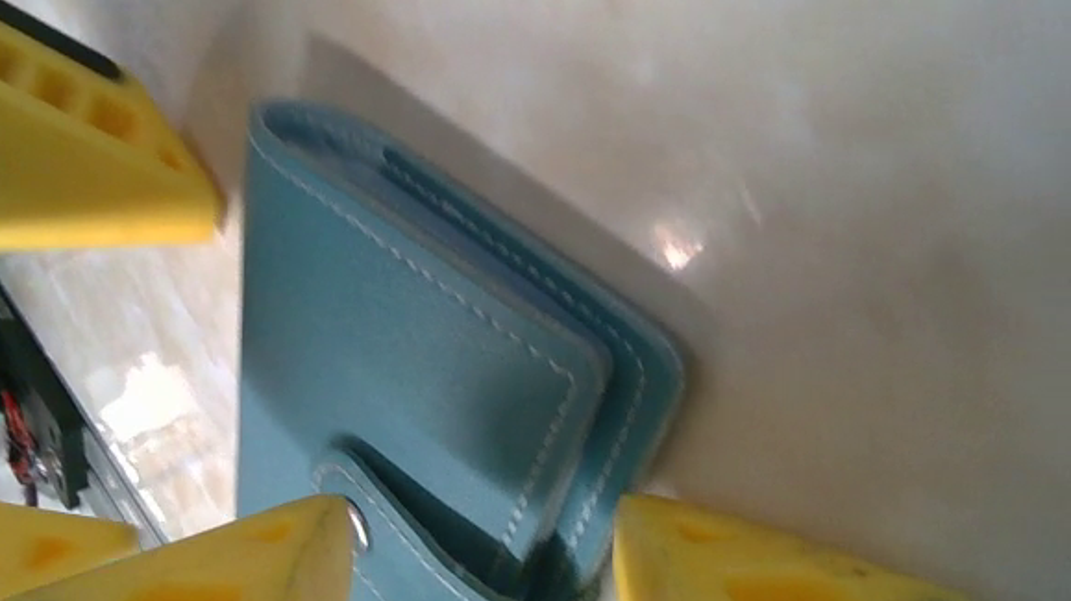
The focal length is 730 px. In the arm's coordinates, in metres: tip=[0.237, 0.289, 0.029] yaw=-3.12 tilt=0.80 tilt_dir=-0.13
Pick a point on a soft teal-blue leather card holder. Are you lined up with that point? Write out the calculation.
Soft teal-blue leather card holder: pixel (439, 376)
Spot straight below the gripper: (505, 516)
Error right in the picture ≈ -0.011 m
Error up in the picture ≈ 0.017 m
Picture right, in the arm's axes = (cos(yaw), sin(yaw)) = (cos(-3.12), sin(-3.12)) = (-1.000, -0.022)
Picture up, in the arm's axes = (-sin(yaw), cos(yaw)) = (0.022, -1.000)
Move = error right × picture right + error up × picture up = -0.011 × (-1.000, -0.022) + 0.017 × (0.022, -1.000) = (0.011, -0.017) m
Goal = tip + move = (0.237, 0.289) + (0.011, -0.017) = (0.248, 0.272) m
Length of the move = √(0.011² + (-0.017)²) = 0.02025 m
Lined up (within 0.02 m)? 0.02025 ≥ 0.02, so no
